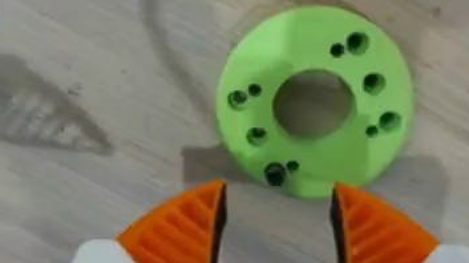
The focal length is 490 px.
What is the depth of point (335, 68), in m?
0.213
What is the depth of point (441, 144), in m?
0.244
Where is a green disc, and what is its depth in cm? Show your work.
Pixel: (314, 37)
Opposite edges: (217, 101), (412, 101)
Size in pixels = 412 - 217 = 195 px
True size ≈ 8.9 cm
Depth = focal length · true size / size in pixels = 490 · 8.9 / 195 = 22.4 cm
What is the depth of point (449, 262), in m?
0.153
